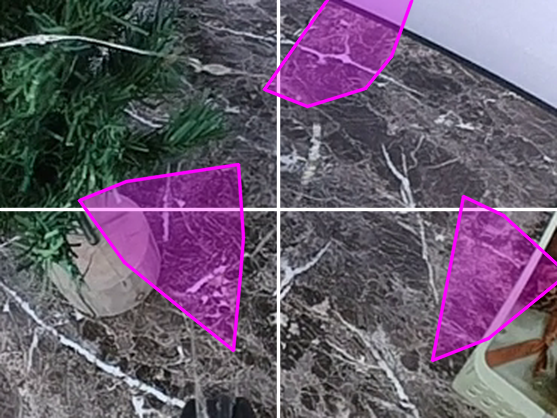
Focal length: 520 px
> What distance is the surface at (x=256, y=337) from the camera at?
roughly 40.3 cm
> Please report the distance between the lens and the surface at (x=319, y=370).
roughly 38.8 cm
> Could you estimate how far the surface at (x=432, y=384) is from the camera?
roughly 38.0 cm
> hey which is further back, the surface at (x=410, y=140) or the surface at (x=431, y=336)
the surface at (x=410, y=140)
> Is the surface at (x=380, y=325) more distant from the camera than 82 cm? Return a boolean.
false
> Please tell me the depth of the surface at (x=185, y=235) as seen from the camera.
roughly 45.3 cm
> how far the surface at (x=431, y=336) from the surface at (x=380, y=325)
roughly 4.4 cm
